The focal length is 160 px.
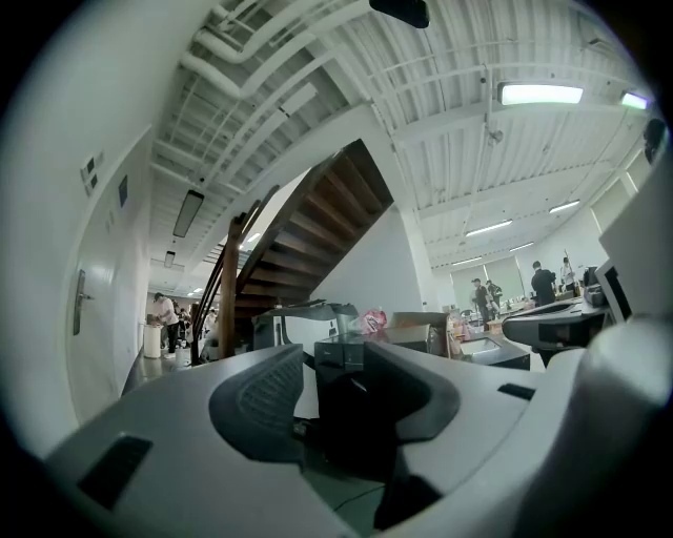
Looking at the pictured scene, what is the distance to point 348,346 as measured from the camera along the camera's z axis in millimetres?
751

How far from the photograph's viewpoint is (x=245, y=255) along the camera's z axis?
6.697 ft

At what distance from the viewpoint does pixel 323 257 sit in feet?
7.669

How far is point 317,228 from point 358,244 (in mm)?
859

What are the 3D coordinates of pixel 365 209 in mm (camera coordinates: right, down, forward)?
(456, -835, 2301)

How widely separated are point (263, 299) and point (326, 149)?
7.140 ft

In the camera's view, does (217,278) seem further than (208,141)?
Yes

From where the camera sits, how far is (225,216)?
7.360 feet

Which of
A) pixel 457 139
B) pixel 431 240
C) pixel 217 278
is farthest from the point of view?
pixel 431 240

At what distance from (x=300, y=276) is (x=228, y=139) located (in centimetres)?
205.2

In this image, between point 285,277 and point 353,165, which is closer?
point 353,165

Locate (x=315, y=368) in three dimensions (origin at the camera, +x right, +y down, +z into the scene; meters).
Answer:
(-0.111, 0.608, 0.842)

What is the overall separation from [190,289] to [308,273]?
5930 mm

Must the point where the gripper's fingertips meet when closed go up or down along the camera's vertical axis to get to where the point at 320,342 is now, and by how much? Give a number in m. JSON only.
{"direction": "down", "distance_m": 0.391}

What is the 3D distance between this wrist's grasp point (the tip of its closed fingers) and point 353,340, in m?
0.809

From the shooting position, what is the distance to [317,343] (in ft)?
2.878

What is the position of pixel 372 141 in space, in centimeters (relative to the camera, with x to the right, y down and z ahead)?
(35.1, -115.3, 124.6)

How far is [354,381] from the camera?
26.54 inches

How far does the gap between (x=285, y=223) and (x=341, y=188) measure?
0.739 meters

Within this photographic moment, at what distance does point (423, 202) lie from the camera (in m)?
2.552

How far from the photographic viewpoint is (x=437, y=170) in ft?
6.061

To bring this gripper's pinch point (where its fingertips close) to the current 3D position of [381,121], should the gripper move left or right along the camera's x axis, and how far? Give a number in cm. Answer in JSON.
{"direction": "right", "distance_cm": 37.9}

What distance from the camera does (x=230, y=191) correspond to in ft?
6.305

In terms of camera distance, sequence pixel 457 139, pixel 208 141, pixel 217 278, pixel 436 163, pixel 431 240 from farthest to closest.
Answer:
1. pixel 431 240
2. pixel 217 278
3. pixel 436 163
4. pixel 457 139
5. pixel 208 141

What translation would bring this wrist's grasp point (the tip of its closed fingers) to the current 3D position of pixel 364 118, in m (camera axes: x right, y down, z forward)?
(0.234, -1.268, 0.920)

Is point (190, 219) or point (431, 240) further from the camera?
point (431, 240)

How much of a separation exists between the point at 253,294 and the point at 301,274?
79.4cm
